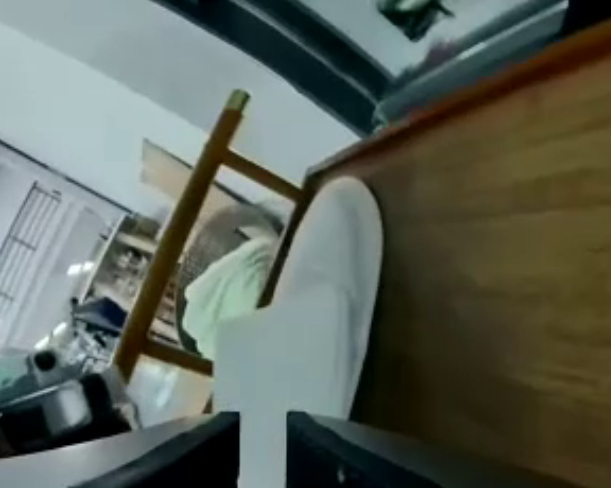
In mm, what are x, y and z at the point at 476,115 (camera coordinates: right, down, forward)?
(115, -85, 200)

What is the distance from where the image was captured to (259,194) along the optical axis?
3.004 ft

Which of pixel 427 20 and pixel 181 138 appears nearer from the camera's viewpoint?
pixel 181 138

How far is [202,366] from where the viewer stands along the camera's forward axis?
312mm

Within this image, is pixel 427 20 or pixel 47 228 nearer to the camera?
pixel 427 20

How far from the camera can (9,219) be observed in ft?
15.18

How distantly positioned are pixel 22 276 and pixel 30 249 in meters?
0.61

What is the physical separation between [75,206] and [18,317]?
2.64 metres

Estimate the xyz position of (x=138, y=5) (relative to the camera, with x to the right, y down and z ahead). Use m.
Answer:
(-0.379, -0.590, 0.614)

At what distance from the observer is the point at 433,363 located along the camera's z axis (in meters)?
0.17

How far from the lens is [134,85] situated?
620 mm

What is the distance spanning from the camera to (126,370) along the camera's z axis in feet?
0.88

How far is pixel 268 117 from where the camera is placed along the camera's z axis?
770 millimetres

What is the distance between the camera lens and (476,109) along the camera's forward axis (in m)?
0.20

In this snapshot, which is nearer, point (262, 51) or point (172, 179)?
point (262, 51)

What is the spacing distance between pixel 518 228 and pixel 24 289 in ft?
24.75

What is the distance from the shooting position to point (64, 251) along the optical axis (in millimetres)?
5341

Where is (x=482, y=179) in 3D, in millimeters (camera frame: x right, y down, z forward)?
(105, -38, 182)

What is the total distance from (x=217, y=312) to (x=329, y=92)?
679 mm

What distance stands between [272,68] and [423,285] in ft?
2.50

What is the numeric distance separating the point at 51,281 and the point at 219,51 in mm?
6771

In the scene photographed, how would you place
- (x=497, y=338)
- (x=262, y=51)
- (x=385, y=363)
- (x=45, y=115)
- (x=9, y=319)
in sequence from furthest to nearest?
1. (x=9, y=319)
2. (x=45, y=115)
3. (x=262, y=51)
4. (x=385, y=363)
5. (x=497, y=338)

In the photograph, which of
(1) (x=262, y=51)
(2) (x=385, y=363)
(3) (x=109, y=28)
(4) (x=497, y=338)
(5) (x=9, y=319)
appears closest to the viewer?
(4) (x=497, y=338)
